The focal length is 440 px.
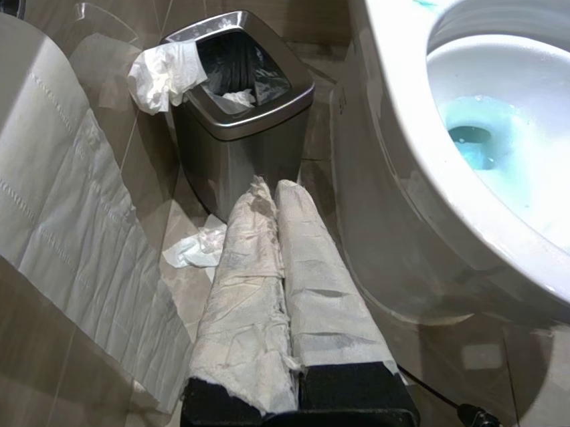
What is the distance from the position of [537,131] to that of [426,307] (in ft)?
1.000

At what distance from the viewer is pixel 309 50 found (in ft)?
3.830

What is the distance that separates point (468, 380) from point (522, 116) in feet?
1.375

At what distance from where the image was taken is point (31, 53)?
7.65 inches

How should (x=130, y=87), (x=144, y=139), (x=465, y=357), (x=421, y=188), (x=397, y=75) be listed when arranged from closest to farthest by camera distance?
(x=421, y=188) < (x=397, y=75) < (x=130, y=87) < (x=144, y=139) < (x=465, y=357)

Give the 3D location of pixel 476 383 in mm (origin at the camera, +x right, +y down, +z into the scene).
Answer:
(307, 277, 743)

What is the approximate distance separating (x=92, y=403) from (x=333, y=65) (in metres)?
0.957

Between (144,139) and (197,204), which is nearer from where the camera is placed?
(144,139)

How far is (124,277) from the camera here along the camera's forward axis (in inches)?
12.53

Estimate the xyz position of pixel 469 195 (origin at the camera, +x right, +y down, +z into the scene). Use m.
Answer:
(0.162, -0.016, 0.412)

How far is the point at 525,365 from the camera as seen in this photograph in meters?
0.766

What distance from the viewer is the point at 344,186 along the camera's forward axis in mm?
836

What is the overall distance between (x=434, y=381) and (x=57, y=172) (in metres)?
0.702

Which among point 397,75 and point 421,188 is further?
point 397,75

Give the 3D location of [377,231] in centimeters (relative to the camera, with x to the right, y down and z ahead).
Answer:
(14.2, 2.9, 71.1)

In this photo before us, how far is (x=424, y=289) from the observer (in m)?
0.687

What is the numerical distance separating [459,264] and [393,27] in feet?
0.919

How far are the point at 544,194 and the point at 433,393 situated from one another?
34.9cm

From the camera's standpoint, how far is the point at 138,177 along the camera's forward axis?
2.131 ft

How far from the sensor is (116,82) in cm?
53.0

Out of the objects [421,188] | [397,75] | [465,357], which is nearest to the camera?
[421,188]

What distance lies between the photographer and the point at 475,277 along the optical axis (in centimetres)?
44.1

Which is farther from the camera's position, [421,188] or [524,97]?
[524,97]
